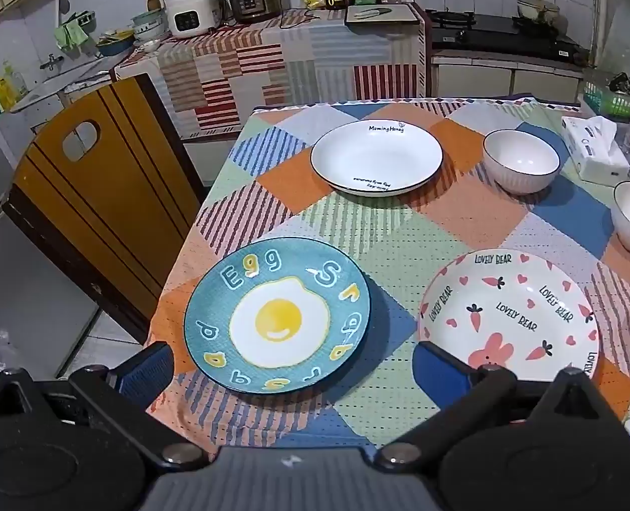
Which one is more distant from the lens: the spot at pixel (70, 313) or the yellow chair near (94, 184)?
spot at pixel (70, 313)
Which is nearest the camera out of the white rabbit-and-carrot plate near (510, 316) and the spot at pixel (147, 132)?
white rabbit-and-carrot plate near (510, 316)
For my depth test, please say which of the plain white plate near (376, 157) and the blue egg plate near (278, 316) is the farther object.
plain white plate
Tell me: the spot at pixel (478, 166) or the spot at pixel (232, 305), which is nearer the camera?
spot at pixel (232, 305)
